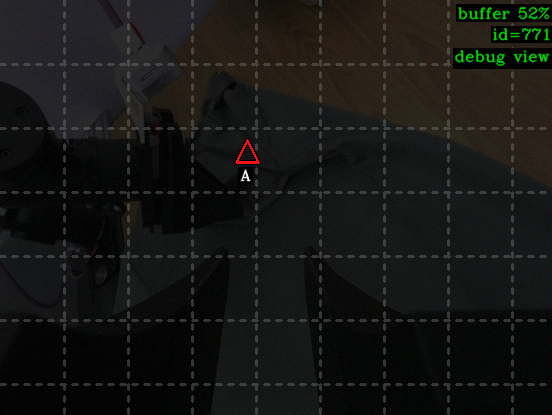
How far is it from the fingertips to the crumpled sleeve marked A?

roughly 0.280 m

